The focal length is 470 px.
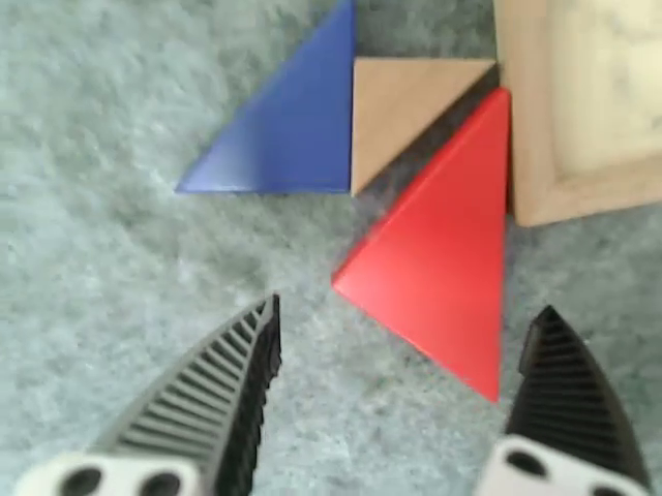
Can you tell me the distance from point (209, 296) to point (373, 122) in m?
0.067

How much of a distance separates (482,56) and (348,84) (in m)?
0.033

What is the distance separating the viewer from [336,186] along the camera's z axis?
115 mm

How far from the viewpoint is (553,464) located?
2.77 inches

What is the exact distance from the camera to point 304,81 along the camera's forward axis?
105 mm

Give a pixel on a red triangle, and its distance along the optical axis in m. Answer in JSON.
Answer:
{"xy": [445, 280], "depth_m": 0.122}

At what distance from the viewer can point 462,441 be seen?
0.161 meters

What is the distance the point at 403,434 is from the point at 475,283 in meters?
0.066

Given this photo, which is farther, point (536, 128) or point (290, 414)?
point (290, 414)

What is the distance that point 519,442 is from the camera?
2.92 inches

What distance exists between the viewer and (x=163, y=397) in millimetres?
88

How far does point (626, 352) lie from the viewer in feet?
0.468

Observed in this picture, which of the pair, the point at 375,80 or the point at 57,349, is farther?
the point at 57,349

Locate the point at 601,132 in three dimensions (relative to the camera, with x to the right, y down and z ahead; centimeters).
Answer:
(6.5, -2.6, 11.0)

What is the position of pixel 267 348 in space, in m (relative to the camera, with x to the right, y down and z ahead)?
(-0.012, 0.024, 0.107)

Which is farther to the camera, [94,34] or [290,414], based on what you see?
[290,414]

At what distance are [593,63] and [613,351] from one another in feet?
0.284

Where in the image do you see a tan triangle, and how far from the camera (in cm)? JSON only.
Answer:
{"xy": [398, 98], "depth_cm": 10.6}

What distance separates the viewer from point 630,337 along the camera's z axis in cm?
14.0

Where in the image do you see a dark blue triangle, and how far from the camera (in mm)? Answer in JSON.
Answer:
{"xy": [284, 128], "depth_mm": 109}
